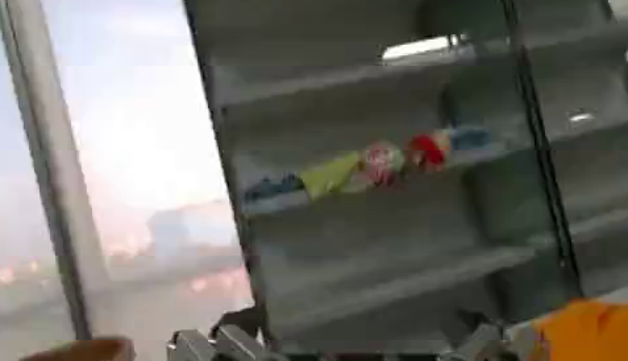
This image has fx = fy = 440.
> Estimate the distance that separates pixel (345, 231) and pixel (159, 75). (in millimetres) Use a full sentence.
The segment joining pixel (345, 231) and pixel (159, 75) has a length of 999 mm.
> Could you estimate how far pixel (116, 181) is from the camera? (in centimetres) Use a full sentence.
Seen from the camera, pixel (116, 181) lies at a depth of 178.3 cm.
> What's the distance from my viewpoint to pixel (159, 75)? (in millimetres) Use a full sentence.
The distance from the camera to pixel (159, 75) is 1839 mm.
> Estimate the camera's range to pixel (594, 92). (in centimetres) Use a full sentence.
From the viewpoint of this photo, pixel (594, 92) is 191.0 cm away.
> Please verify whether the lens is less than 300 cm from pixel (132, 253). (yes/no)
yes
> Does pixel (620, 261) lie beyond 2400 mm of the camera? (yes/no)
no
